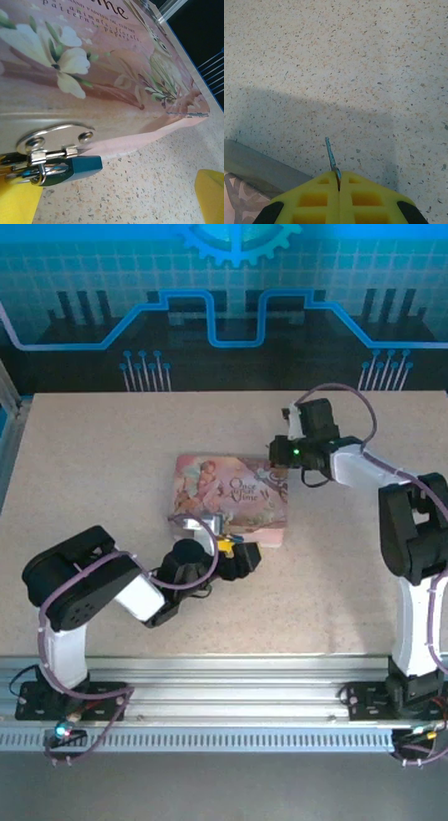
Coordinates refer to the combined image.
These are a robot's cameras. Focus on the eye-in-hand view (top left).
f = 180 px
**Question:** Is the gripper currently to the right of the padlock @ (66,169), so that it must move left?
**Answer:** Yep.

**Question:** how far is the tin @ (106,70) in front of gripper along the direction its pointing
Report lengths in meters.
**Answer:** 0.009

